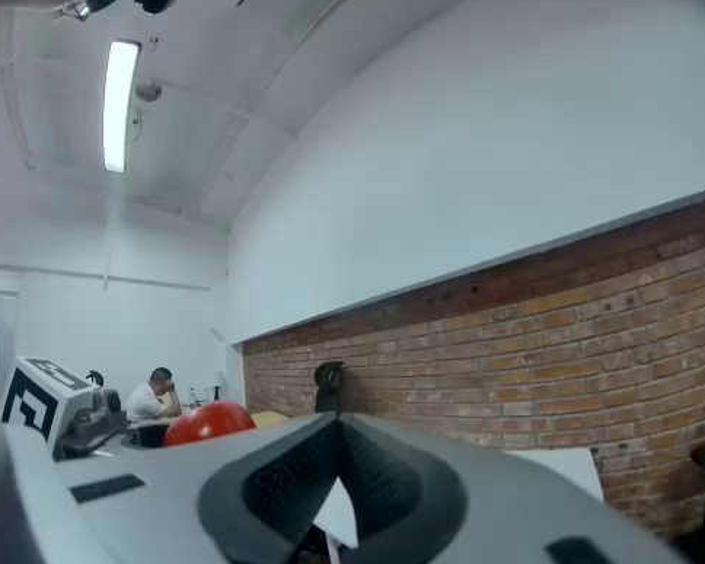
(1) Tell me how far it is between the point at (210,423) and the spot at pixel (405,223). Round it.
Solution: 0.9 m
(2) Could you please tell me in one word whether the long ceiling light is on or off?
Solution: On
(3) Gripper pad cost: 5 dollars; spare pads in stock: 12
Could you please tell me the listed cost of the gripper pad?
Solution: The gripper pad is listed at 5 dollars.
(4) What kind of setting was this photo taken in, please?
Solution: It was taken indoors, in a room with white upper walls and exposed brick below.
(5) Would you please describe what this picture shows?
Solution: From behind a gripper with dark, ridged inner surfaces, the picture shows a room with a white and brick wall, a shiny red object, a black-and-white marker and a person in a white top in the background.
